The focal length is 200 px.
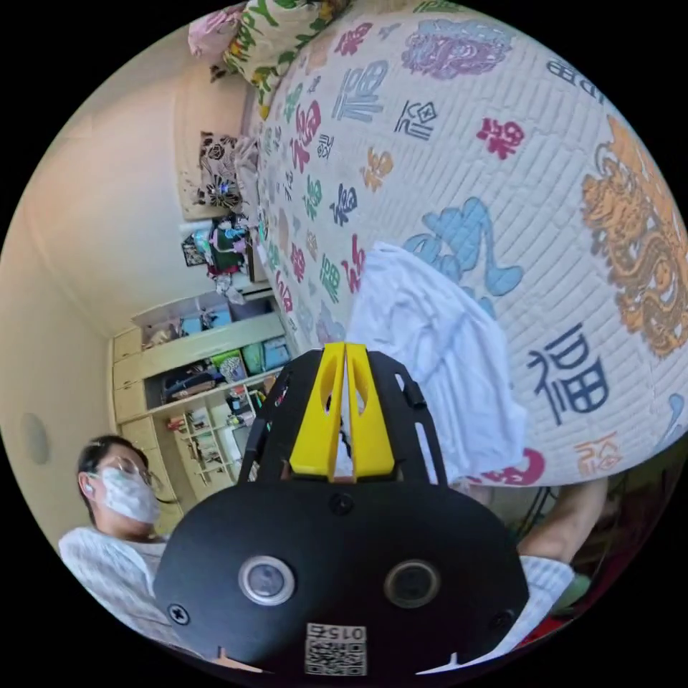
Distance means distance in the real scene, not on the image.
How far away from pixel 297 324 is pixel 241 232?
124.7 cm

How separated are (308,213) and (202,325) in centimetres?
271.3

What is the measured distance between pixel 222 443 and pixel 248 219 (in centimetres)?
259.7

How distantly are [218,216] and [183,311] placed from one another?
1.454m

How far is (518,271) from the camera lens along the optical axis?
12.3cm

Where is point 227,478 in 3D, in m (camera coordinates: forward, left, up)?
(2.126, 1.604, -1.705)

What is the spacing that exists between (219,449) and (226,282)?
2044 millimetres

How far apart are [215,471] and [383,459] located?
3.163m

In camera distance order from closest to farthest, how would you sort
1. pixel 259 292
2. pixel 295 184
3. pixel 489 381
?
pixel 489 381, pixel 295 184, pixel 259 292

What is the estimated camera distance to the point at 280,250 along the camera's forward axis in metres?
0.711

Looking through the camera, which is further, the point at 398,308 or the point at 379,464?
the point at 398,308

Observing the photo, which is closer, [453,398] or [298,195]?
[453,398]

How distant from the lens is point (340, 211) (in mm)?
304

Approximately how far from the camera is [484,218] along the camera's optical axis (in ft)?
0.427

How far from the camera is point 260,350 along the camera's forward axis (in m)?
2.388

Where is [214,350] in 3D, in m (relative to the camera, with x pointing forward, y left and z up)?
(2.146, 1.599, 0.009)

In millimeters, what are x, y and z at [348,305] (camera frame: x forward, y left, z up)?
(385, -3, 87)

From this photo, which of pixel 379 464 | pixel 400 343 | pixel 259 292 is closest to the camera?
pixel 379 464

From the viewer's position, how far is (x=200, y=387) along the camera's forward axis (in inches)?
80.28

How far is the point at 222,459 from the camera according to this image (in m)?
2.120

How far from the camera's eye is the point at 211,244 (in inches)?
52.06

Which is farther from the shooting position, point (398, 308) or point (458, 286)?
point (398, 308)

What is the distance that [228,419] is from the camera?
7.472 ft
